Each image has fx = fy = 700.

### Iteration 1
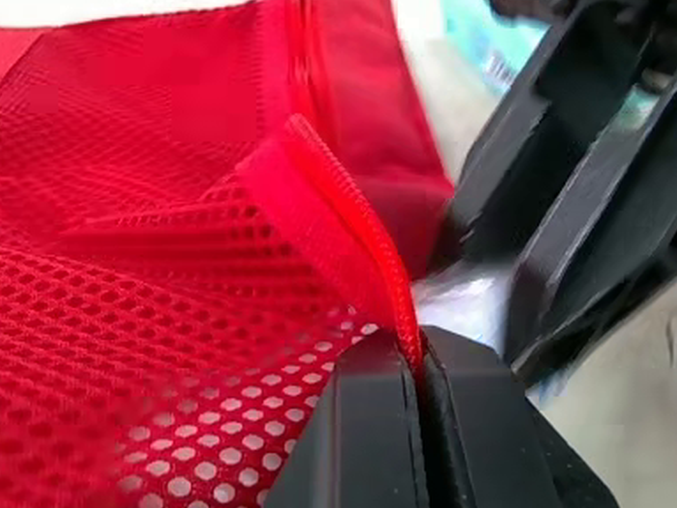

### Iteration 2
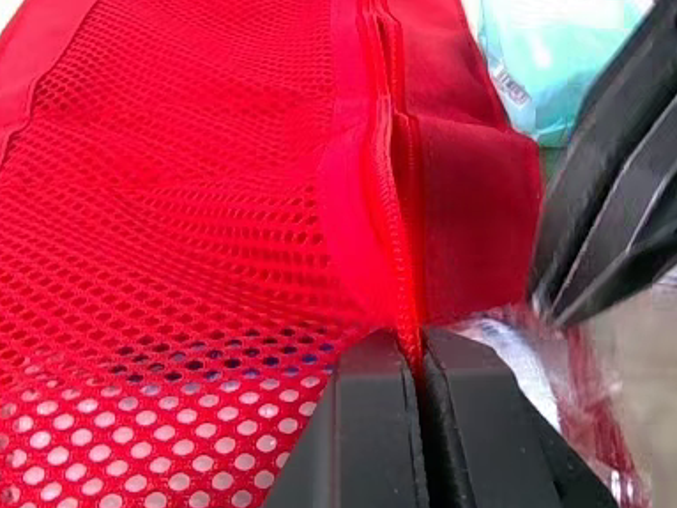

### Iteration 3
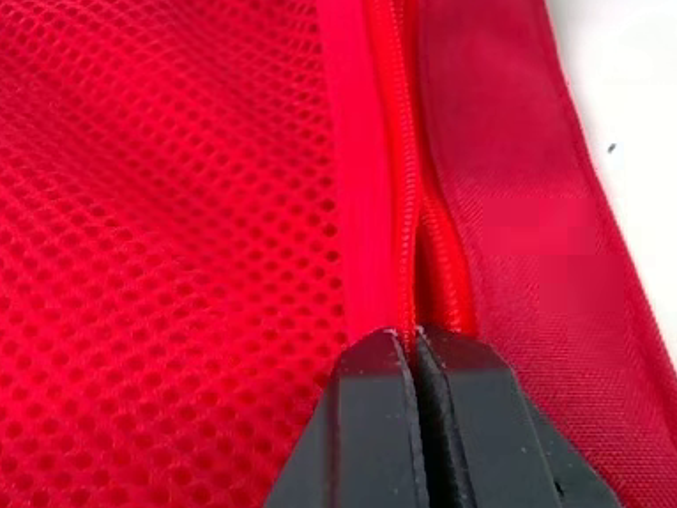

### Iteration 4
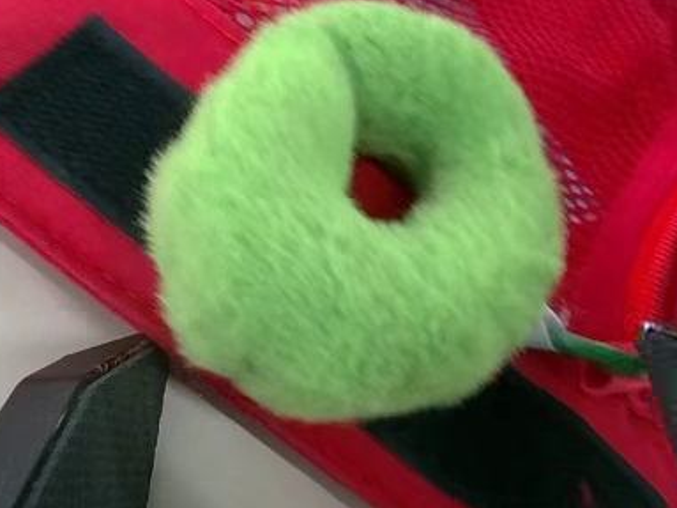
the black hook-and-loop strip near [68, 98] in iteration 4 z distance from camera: 10.2 cm
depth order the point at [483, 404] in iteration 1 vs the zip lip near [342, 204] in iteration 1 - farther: the zip lip near [342, 204] in iteration 1
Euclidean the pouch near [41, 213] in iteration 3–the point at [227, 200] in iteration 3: 3.3 cm
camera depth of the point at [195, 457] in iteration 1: 9.6 cm
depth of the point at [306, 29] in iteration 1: 26.3 cm
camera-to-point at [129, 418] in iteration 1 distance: 10.2 cm
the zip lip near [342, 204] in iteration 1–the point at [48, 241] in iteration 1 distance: 7.6 cm
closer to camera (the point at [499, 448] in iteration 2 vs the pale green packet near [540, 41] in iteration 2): the point at [499, 448] in iteration 2
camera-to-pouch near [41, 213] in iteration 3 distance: 12.3 cm
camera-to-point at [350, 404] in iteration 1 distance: 7.0 cm
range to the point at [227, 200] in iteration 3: 12.2 cm
